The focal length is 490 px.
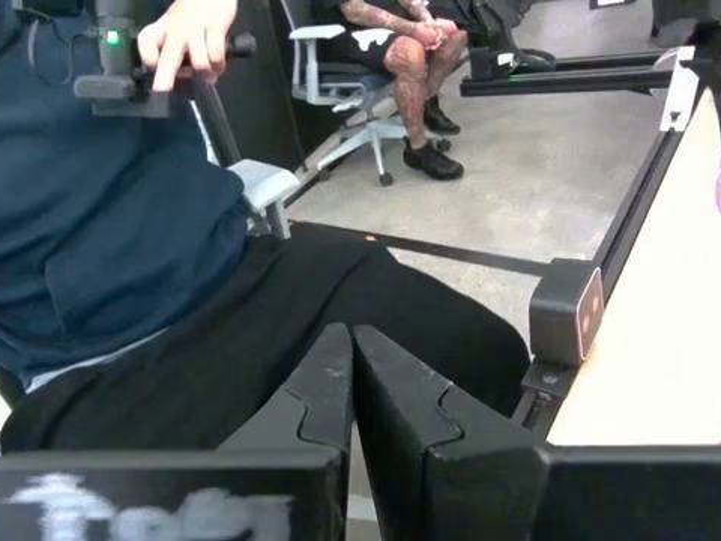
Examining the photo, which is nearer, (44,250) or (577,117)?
(44,250)

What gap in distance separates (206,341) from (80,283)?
162 millimetres

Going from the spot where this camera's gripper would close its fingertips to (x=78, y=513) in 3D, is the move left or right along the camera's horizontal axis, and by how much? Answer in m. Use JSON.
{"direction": "left", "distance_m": 0.019}

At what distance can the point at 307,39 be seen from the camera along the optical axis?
2.072m

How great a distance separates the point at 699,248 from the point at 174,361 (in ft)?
1.705

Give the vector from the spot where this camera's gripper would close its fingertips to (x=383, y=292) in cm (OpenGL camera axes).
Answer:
(2.9, -1.0, -53.1)

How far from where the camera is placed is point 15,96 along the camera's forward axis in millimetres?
475

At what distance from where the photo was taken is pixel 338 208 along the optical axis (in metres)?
2.297

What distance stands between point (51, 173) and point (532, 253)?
1.511 meters

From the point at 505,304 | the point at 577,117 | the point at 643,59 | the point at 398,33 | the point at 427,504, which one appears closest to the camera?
the point at 427,504

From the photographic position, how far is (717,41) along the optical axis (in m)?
0.274

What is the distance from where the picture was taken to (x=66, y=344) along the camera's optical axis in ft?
1.911

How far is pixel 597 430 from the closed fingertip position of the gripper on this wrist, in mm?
211

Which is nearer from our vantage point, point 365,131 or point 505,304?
point 505,304

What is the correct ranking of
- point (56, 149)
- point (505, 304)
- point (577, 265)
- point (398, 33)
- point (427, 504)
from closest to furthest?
point (427, 504) < point (577, 265) < point (56, 149) < point (505, 304) < point (398, 33)

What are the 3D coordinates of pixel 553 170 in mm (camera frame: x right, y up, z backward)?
(790, 413, -2103)

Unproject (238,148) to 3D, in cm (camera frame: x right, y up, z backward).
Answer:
(-57.2, 56.8, -222.4)

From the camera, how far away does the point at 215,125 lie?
205.5 centimetres

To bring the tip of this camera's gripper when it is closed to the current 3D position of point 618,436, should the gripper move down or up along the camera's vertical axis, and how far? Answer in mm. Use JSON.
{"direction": "down", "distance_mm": 67}

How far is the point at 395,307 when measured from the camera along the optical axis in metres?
0.619

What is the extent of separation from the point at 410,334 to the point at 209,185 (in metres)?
0.332

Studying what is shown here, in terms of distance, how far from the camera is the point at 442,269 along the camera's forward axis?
1.745 m

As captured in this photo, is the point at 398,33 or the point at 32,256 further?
the point at 398,33

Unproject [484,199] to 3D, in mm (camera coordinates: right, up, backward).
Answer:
(496, 290, -2047)

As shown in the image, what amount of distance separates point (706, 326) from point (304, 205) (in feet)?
7.203

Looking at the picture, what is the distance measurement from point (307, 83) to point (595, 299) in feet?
6.942

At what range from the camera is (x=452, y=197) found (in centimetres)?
211.6
